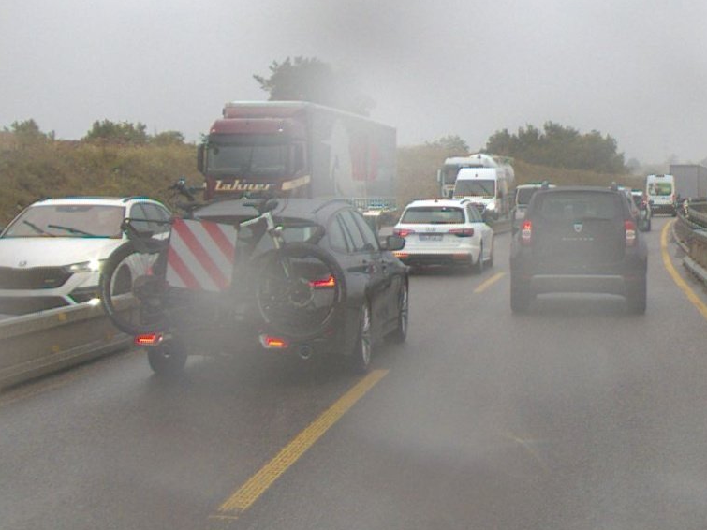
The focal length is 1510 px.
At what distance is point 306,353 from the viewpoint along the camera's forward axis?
36.8 feet

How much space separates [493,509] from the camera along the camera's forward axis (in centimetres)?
739

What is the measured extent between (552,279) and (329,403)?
26.0ft

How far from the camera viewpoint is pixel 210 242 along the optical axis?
11204mm

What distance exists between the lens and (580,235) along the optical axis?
18882mm

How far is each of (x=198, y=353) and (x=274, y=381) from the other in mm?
574

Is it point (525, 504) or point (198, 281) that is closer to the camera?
point (525, 504)

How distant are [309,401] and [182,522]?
4021 mm

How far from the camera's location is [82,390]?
11.1 m

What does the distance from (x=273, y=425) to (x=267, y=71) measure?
244cm

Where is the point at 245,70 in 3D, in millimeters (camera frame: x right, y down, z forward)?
(-777, -1346, 11154)

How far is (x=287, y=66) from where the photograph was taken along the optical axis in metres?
11.2

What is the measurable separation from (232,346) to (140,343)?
646 mm

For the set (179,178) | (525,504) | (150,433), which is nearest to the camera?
(525,504)

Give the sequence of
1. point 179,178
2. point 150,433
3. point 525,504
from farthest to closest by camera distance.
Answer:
1. point 179,178
2. point 150,433
3. point 525,504

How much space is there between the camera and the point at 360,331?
1121cm

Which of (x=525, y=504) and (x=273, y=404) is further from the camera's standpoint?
(x=273, y=404)

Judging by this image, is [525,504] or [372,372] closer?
[525,504]

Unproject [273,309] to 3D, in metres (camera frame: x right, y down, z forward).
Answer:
(-0.57, 0.30, 11.20)

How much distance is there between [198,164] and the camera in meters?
80.7

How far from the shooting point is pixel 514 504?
7.50 metres

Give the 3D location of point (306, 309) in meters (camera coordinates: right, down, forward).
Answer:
(-0.33, 0.31, 11.21)

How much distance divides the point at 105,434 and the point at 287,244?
1.79m
